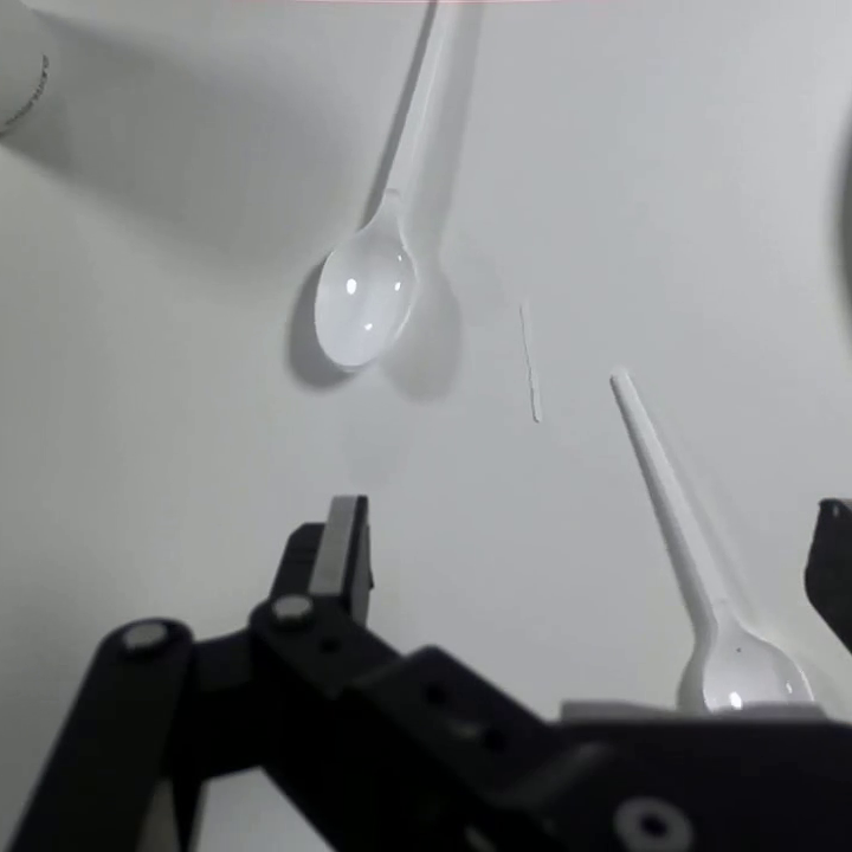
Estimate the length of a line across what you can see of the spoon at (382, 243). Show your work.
True size ≈ 13.2 cm
Edge pixels: (341, 367), (447, 49)
Size in pixels = √((447 − 341)² + (367 − 49)²) = 335 px
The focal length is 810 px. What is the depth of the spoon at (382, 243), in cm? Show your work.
Distance from the camera = focal length × true size / size in pixels = 810 × 13.2 / 335 = 31.9 cm
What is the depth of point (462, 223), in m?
0.319
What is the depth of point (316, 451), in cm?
33.0
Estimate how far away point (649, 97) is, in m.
0.308
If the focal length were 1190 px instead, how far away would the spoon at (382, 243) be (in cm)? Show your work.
Distance from the camera = focal length × true size / size in pixels = 1190 × 13.2 / 335 = 46.9 cm
